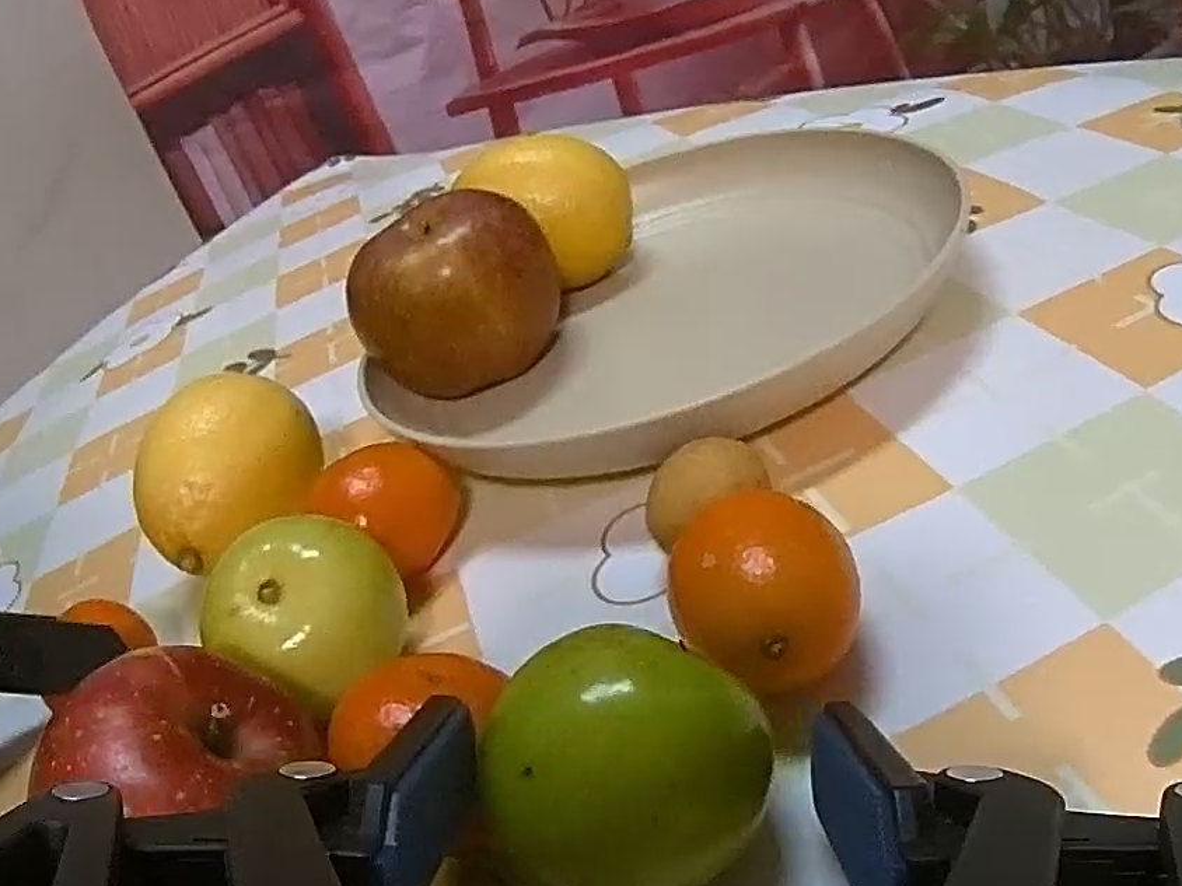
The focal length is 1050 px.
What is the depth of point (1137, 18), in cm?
105.7
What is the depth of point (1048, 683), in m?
0.175
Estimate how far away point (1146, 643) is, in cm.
17.4
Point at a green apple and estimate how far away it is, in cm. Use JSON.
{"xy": [301, 599], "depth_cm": 21.2}
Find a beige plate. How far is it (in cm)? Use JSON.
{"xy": [791, 258], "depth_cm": 33.7}
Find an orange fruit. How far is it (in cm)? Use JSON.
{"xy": [761, 574], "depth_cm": 18.0}
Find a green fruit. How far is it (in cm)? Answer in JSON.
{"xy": [621, 757], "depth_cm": 12.9}
